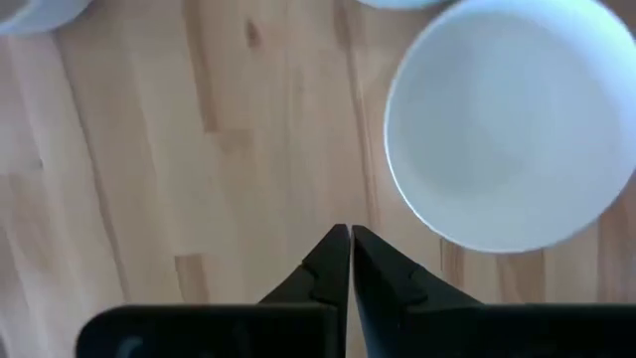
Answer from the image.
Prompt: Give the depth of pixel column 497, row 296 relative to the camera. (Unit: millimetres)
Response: 284 mm

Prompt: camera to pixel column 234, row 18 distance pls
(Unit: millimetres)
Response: 242 mm

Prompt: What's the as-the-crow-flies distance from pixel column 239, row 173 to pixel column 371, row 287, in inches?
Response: 8.0 in

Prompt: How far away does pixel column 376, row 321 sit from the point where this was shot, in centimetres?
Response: 7.4 cm

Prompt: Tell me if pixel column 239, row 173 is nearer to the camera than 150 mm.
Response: No

